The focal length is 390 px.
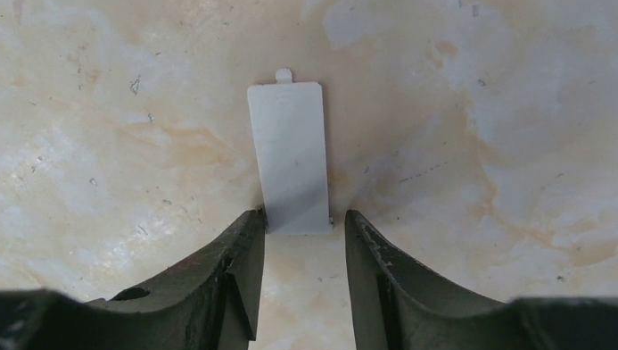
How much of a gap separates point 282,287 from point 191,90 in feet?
0.313

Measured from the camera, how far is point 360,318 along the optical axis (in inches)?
3.97

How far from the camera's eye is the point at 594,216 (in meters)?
0.144

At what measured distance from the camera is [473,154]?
133 millimetres

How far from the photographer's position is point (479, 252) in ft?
0.514

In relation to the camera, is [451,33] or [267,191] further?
[267,191]

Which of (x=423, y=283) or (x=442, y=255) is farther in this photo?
(x=442, y=255)

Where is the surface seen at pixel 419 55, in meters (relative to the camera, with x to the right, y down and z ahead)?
(0.034, -0.036, 0.116)

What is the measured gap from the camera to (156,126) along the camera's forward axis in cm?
13.4

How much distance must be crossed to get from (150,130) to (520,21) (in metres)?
0.123

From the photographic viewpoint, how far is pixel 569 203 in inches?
5.58

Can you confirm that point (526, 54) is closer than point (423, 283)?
No

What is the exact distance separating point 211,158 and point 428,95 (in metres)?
0.078

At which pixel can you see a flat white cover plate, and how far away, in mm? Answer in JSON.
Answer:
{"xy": [288, 154], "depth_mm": 135}

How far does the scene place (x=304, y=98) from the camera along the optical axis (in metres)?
0.124

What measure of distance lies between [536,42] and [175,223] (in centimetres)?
14.3

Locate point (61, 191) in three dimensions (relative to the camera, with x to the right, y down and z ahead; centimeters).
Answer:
(-9.8, 0.6, 15.2)

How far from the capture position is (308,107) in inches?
4.94
